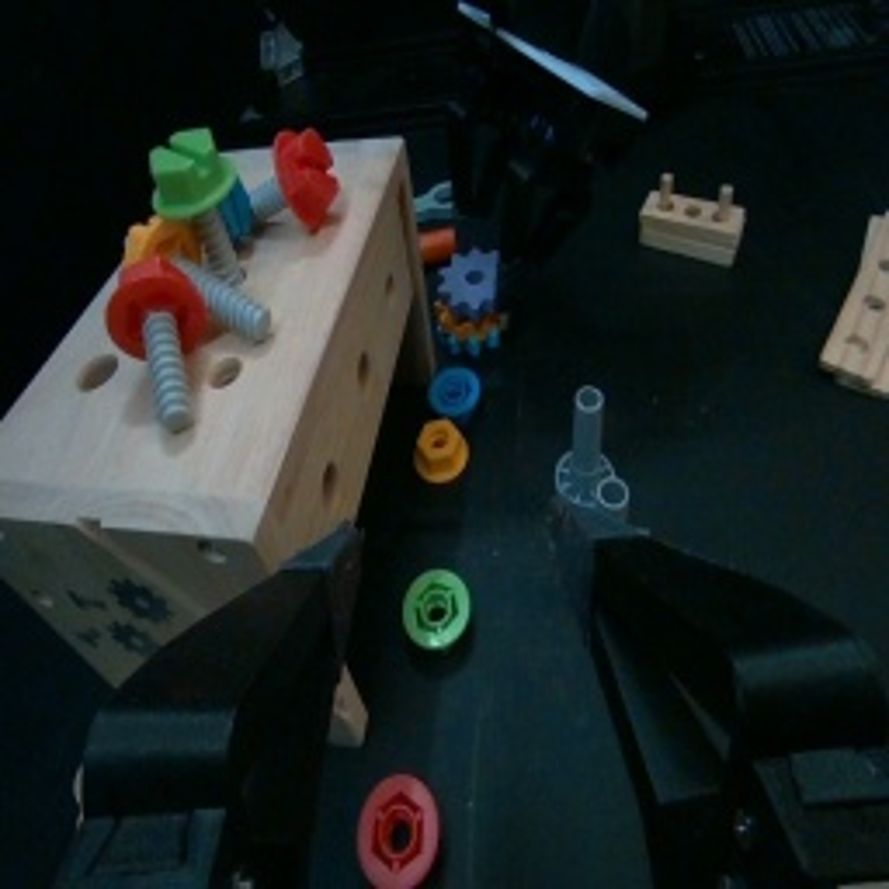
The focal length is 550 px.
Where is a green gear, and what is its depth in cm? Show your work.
Pixel: (435, 616)
Edge pixels: (404, 611), (470, 611)
Size in pixels = 470 − 404 = 66 px
Physical size ≈ 3.1 cm
Distance = focal length × physical size / size in pixels = 550 × 3.1 / 66 = 25.8 cm
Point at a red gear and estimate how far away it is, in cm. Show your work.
Pixel: (404, 831)
Edge pixels: (359, 831), (439, 831)
Size in pixels = 439 − 359 = 80 px
Physical size ≈ 3.1 cm
Distance = focal length × physical size / size in pixels = 550 × 3.1 / 80 = 21.3 cm
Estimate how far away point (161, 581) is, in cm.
17.3
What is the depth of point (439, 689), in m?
0.245
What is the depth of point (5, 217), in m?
0.394
